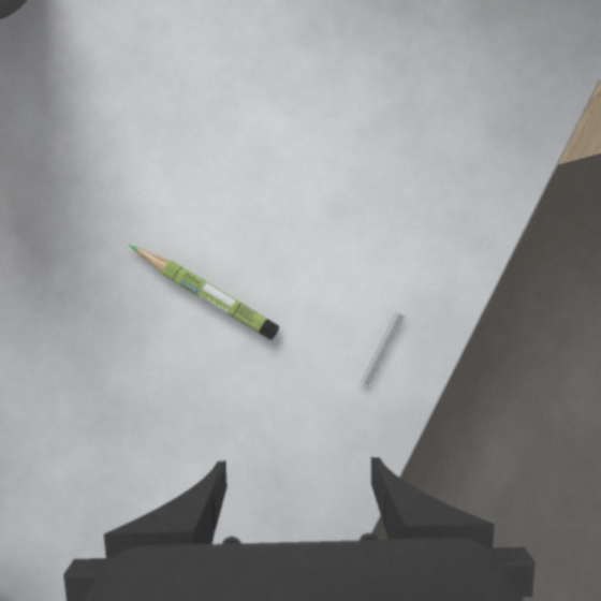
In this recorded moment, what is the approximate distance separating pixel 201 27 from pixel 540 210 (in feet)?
1.299

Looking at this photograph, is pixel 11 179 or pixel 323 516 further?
pixel 323 516

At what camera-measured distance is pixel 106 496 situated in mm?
248

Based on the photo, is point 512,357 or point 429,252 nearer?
point 429,252

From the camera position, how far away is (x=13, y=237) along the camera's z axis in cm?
22.3

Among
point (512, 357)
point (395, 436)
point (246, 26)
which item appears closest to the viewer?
point (246, 26)

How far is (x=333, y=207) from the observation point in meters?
0.221

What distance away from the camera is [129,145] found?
21.6 centimetres

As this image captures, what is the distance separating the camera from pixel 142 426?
0.241 metres

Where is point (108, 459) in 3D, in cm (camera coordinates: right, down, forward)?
(-11.4, 9.5, 24.4)

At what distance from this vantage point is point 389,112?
214 mm

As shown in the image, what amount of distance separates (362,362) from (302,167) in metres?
0.113

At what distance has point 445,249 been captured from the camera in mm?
225

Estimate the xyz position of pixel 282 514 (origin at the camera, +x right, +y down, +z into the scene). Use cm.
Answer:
(-1.1, 13.1, 25.1)

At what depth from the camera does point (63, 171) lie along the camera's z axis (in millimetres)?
218

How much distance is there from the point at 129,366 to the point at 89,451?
5.9 centimetres

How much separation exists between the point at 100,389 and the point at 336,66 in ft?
0.722
